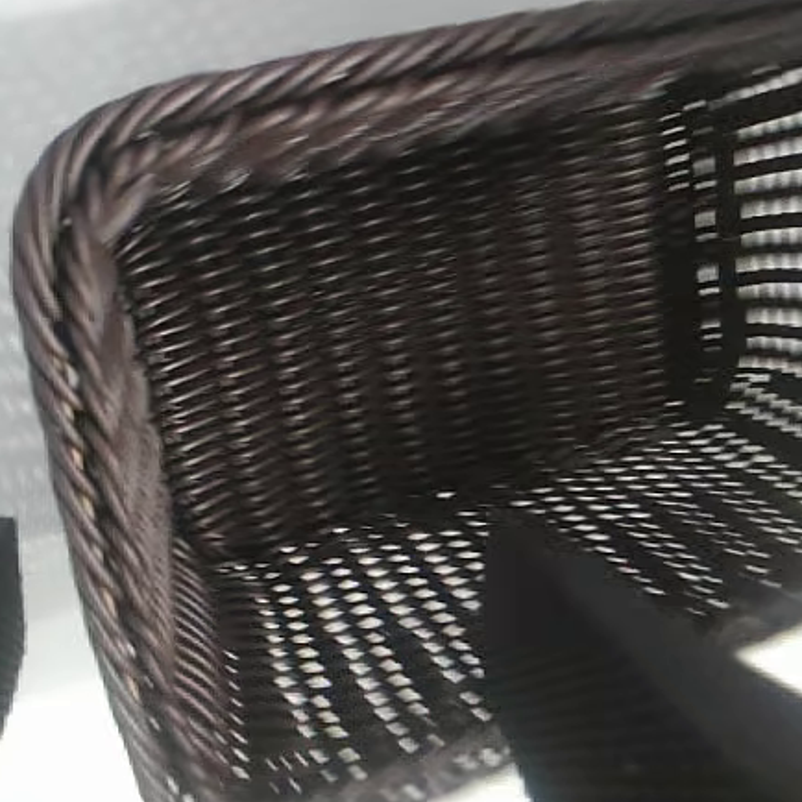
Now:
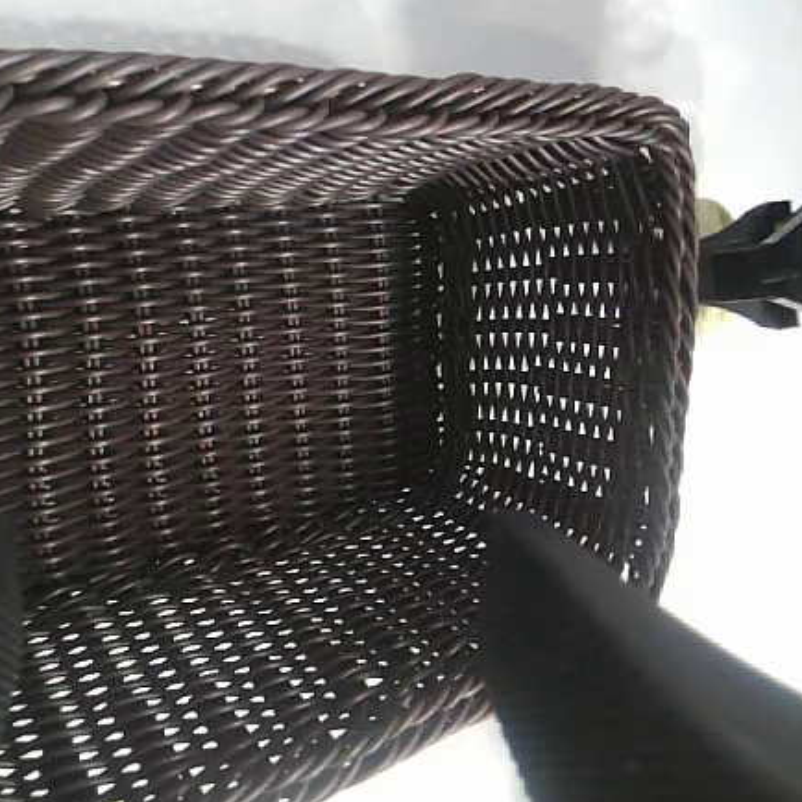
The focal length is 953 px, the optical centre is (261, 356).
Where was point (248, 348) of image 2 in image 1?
[491, 282]
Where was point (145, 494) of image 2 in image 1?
[397, 435]
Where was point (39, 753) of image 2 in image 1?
[328, 682]
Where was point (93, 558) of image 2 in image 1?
[354, 498]
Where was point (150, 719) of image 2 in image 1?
[425, 652]
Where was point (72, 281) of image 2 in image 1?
[306, 245]
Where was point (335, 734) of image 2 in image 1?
hidden
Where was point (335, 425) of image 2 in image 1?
[591, 348]
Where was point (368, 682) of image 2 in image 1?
hidden
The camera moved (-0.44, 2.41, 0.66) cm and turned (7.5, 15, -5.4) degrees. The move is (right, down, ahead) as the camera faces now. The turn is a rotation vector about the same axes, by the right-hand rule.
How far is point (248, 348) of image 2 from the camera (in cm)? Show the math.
Match in image 1: (491, 282)
Lens distortion: small
Without the rotation = (491, 282) rotated by (-7.5, -15, 5.4) degrees = (237, 418)
Disparity in y = 418 - 348 = 70 px
Pixels from centre = 418 - 356 = 62 px
Depth = (focal length · move down - pixels from centre · move ahead) / disparity = (953 · 2.41 - 62 · 0.66) / 70 = (2296.73 - 40.92) / 70 = 2255.81 / 70 = 32.2 cm
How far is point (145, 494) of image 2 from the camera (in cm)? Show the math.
Match in image 1: (397, 435)
Lens distortion: small
Without the rotation = (397, 435) rotated by (-7.5, -15, 5.4) degrees = (132, 564)
Disparity in y = 564 - 494 = 70 px
Pixels from centre = 564 - 356 = 208 px
Depth = (focal length · move down - pixels from centre · move ahead) / disparity = (953 · 2.41 - 208 · 0.66) / 70 = (2296.73 - 137.28) / 70 = 2159.45 / 70 = 30.8 cm
